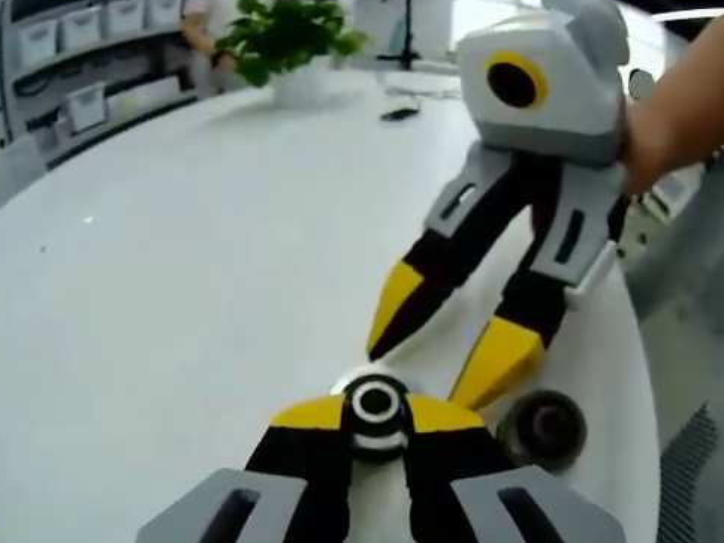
how far away is pixel (193, 175) from the spot @ (376, 416)

392 millimetres

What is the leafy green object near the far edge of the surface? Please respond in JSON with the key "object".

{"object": "potted plant"}

Find the distance between the spot @ (376, 416) and the camera.

122 millimetres

Let me know whether pixel (353, 268) is farther from the camera than 100 millimetres.

yes

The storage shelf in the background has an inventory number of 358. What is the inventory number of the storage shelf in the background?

Inventory number 358.

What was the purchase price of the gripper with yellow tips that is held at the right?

The purchase price of the gripper cannot be determined from the photo.

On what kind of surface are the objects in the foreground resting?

They are resting on a smooth white tabletop.

